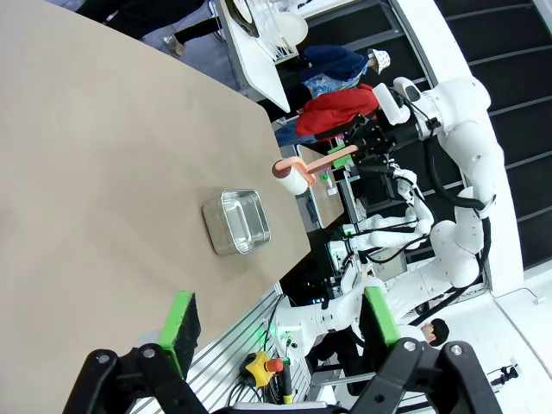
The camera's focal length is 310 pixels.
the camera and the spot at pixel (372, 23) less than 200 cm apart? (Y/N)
N
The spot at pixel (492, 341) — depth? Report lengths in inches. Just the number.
119
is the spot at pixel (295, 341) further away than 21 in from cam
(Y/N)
Y
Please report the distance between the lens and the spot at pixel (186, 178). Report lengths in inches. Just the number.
23
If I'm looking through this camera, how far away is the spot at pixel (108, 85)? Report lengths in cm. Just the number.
43
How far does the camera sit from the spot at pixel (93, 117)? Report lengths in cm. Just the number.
39
